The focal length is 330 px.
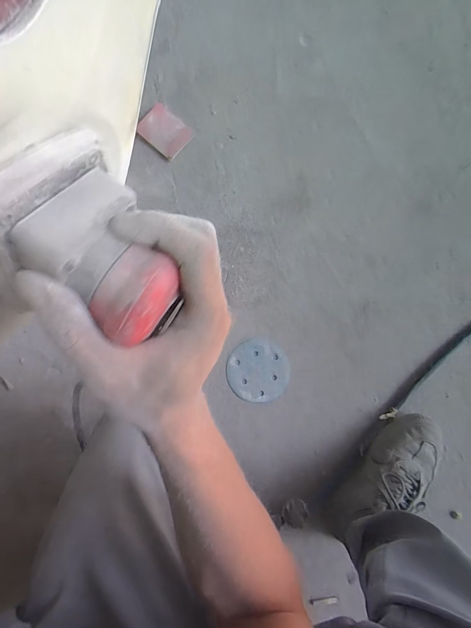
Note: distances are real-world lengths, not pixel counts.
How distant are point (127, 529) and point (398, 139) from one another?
0.739m

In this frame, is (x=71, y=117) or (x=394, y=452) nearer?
(x=71, y=117)

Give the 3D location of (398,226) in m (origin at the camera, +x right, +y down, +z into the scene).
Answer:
(0.303, -0.162, 0.603)

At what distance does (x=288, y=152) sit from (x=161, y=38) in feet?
1.154

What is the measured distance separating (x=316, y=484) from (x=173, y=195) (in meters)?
0.604

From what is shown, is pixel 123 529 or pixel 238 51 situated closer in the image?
pixel 123 529

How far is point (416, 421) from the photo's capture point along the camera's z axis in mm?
544

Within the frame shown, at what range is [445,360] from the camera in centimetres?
56.9

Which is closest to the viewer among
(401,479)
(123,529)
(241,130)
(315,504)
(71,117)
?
(71,117)

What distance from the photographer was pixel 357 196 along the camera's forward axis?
1.991ft

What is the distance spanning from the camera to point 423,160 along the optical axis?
0.595m

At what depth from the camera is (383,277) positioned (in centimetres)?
60.1

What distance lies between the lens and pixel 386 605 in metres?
0.299

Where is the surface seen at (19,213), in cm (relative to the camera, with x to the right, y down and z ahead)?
(-9.1, -4.2, 13.7)

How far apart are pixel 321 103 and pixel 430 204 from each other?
280 mm

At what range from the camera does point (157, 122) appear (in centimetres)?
64.3

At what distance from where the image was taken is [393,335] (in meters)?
0.593

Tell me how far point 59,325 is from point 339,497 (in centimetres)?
57.5

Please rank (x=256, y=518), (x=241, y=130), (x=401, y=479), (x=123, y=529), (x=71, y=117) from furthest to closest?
(x=241, y=130)
(x=401, y=479)
(x=123, y=529)
(x=256, y=518)
(x=71, y=117)

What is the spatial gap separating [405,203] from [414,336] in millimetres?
245

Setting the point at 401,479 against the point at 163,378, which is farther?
the point at 401,479

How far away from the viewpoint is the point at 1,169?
0.426ft

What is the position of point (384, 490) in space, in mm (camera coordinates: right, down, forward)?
(226, 270, 496)
